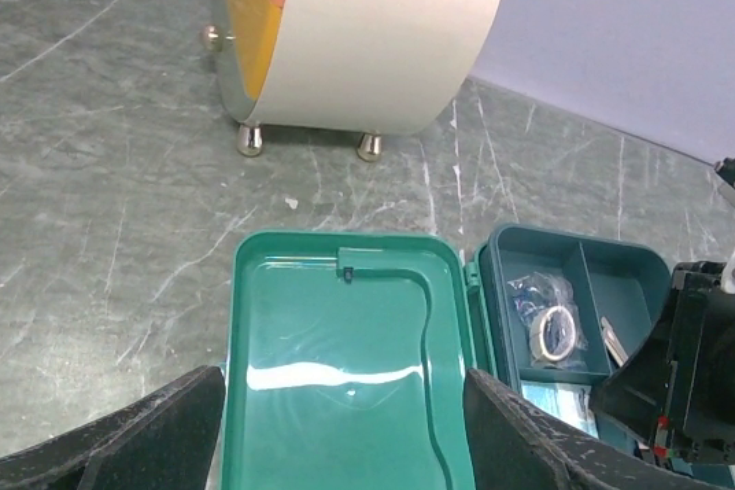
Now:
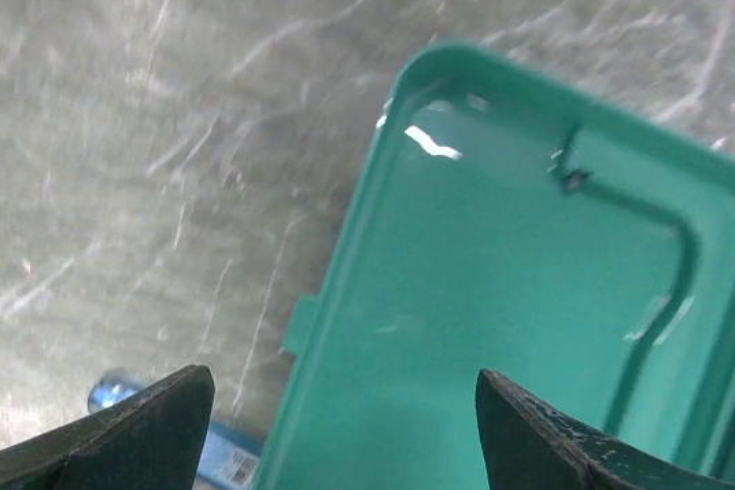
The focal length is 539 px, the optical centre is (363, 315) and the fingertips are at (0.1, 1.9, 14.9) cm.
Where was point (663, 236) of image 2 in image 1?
[405, 283]
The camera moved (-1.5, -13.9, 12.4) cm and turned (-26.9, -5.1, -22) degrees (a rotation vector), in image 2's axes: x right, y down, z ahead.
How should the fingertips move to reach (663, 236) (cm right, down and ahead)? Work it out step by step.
Match in image 1: (405, 283)
Lens distortion: small
Without the rotation = (405, 283) rotated by (26.9, 5.1, 22) degrees = (527, 38)
Disparity in y = 38 − 236 = -198 px
Pixels from centre = 38 − 315 = -277 px
Depth = (focal length × move down − pixels from centre × move ahead) / disparity = (539 × (-13.9) − (-277) × 12.4) / (-198) = (-7492.1 − (-3434.8)) / (-198) = -4057.3 / (-198) = 20.5 cm
Right of the camera = (x − centre x) × depth / focal length = (663 − 363) × 20.5 / 539 = 11.4 cm
Down from the camera = (y − centre y) × depth / focal length = (236 − 315) × 20.5 / 539 = -3.0 cm
From the fingertips = (right, down, depth) − fingertips = (11.4, -3.0, 20.5) − (0.1, 1.9, 14.9) = (11.3, -4.9, 5.6) cm
If I closed now, would that point be between the fingertips? no
